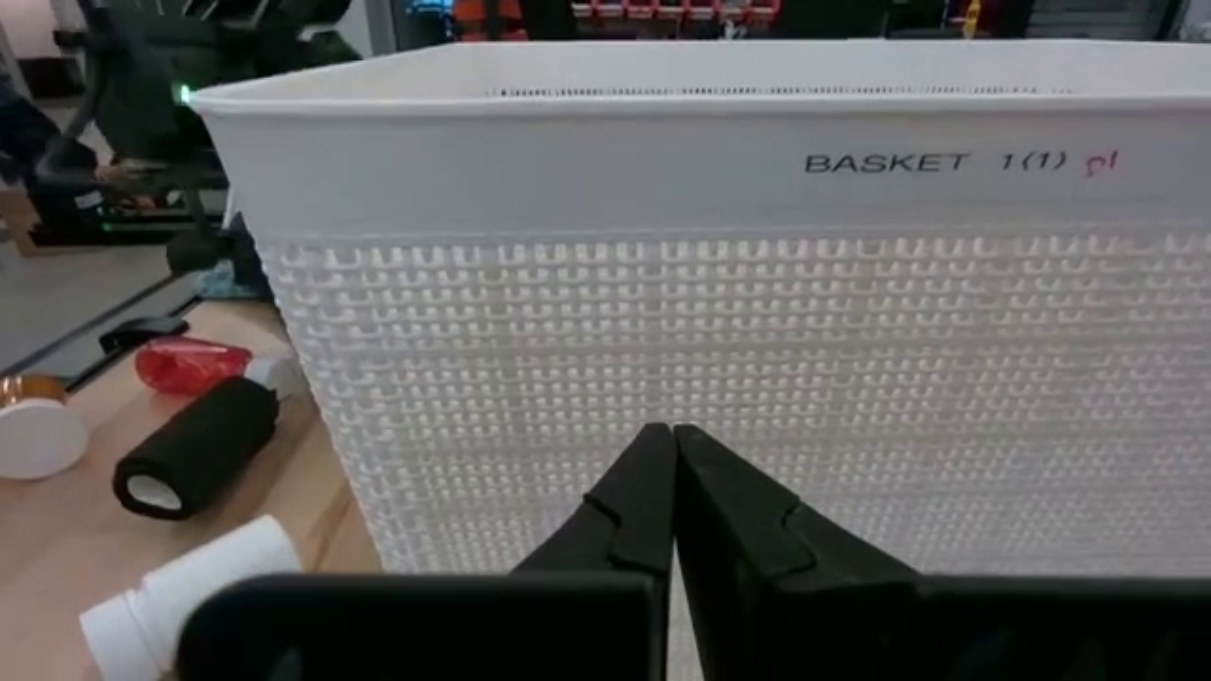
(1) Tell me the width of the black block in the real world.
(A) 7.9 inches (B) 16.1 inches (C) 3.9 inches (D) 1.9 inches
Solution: D
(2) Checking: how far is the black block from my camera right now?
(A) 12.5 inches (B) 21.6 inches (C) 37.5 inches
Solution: A
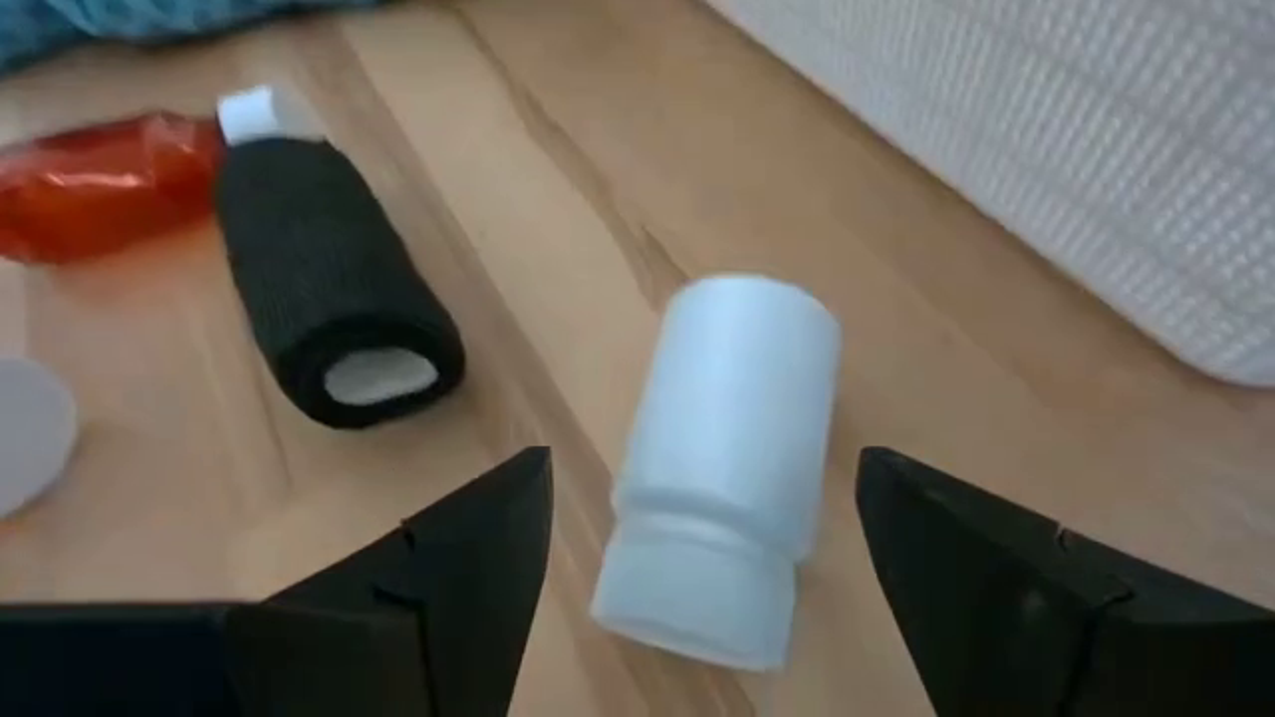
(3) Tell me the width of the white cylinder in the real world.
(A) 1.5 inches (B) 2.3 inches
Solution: A
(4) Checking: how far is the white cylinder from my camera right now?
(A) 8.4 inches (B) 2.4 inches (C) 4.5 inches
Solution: C
